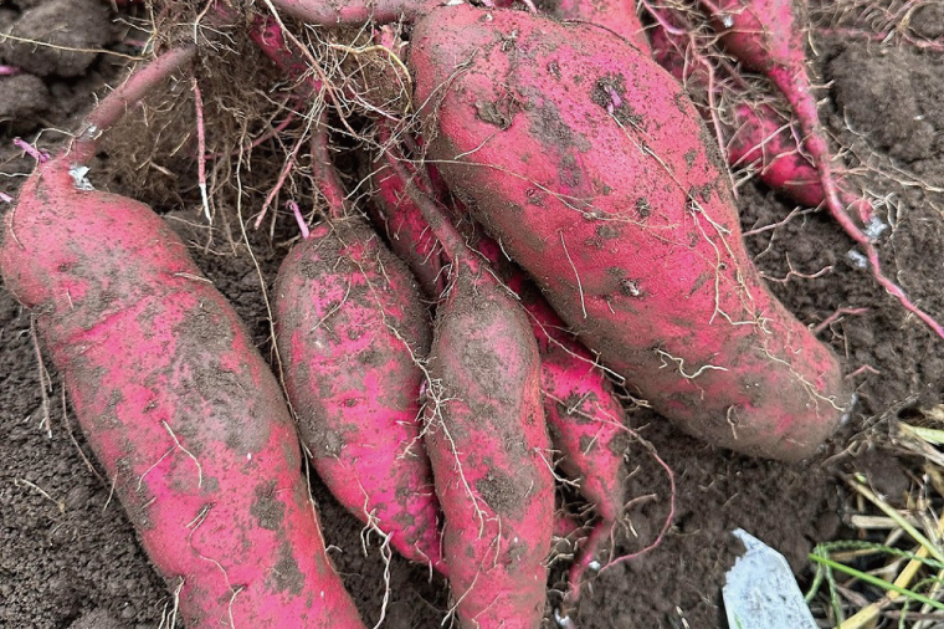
Out of the sweet potato located at column 487, row 441 and the pink stem located at column 200, row 147, the one that is bigger in person is the sweet potato.
The maximum extent of the pink sweet potato located at column 559, row 385 is roughly 173 mm.
A grasp on the sweet potato located at column 487, row 441 requires a jaw opening of about 43 mm.
